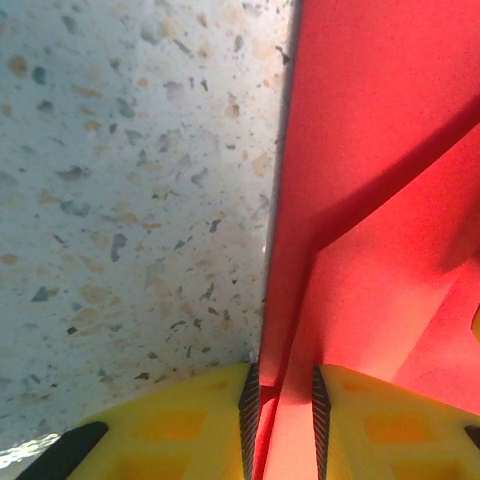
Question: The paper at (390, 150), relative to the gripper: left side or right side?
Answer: right

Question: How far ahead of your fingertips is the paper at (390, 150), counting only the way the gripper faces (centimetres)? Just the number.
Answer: 1.5

